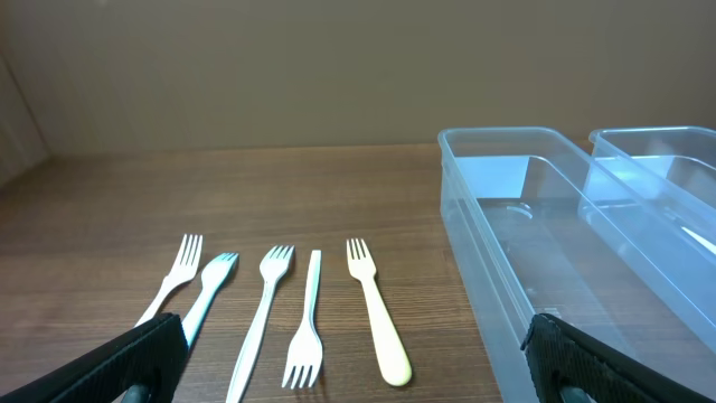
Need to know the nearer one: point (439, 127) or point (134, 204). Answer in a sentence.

Between point (134, 204) and point (439, 127), the nearer to the camera turns out to be point (134, 204).

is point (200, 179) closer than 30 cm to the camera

Nope

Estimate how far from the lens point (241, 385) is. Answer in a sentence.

The distance between the camera and point (241, 385) comes out to 25.9 cm.

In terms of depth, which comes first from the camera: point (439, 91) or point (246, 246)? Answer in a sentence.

When point (439, 91) and point (246, 246) are compared by distance to the camera, the closer is point (246, 246).

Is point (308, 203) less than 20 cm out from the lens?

Nope

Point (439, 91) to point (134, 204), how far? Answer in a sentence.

The Euclidean distance from point (439, 91) to point (134, 204) measures 47.3 cm.

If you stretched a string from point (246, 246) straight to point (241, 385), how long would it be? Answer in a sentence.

The distance from point (246, 246) to point (241, 385) is 16.4 cm.

